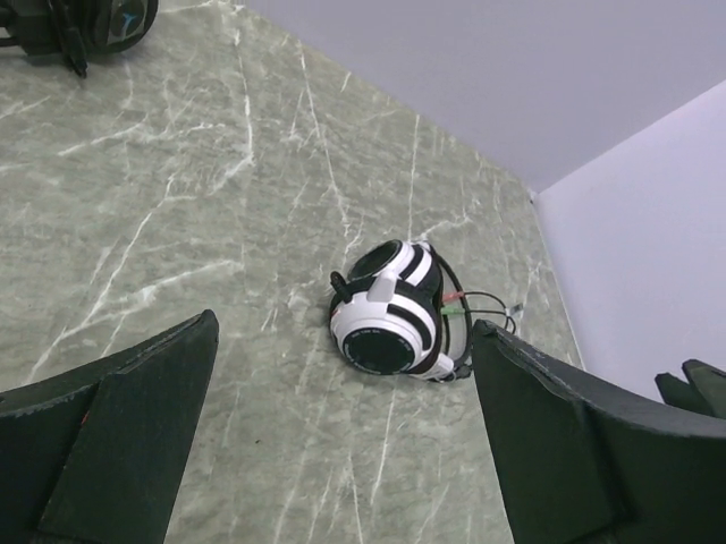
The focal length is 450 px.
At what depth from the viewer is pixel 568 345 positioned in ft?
2.54

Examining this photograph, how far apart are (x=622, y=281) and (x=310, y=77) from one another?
661 mm

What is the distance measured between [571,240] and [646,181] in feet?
0.56

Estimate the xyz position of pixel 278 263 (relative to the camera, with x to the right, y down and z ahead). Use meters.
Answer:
(-0.082, -0.011, 0.442)

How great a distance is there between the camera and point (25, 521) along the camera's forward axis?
70 mm

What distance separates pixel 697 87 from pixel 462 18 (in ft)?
1.54

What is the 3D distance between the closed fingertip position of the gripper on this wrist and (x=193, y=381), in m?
0.05

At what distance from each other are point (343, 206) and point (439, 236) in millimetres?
178

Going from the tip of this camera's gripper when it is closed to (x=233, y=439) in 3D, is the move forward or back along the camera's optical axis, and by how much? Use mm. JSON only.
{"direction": "forward", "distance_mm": 192}

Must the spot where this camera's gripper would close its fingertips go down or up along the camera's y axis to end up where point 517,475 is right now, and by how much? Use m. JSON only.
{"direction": "down", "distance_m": 0.031}

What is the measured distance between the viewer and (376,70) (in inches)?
27.52

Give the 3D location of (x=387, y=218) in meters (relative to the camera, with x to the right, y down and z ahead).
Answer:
(0.034, -0.075, 0.590)

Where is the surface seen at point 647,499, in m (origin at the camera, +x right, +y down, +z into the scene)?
(0.039, 0.031, 0.060)

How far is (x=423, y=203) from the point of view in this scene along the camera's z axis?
0.66 m

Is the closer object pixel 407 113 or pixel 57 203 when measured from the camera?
pixel 57 203

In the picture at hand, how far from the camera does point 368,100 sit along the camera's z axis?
2.252ft

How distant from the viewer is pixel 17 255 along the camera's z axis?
300 millimetres

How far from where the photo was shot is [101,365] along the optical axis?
0.316 ft

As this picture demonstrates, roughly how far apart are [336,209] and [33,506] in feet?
1.56

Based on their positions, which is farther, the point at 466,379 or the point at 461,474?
the point at 466,379

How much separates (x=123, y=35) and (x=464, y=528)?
56.9cm

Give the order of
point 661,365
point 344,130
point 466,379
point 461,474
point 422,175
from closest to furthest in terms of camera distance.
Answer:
point 461,474
point 466,379
point 344,130
point 422,175
point 661,365

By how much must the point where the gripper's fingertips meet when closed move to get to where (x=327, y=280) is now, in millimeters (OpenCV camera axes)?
(-31, -12, 325)

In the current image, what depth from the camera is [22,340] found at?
28.3 centimetres

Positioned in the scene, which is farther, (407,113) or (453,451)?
(407,113)

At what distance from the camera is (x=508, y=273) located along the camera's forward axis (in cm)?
73.8

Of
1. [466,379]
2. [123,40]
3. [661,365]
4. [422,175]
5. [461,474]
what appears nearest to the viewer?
[123,40]
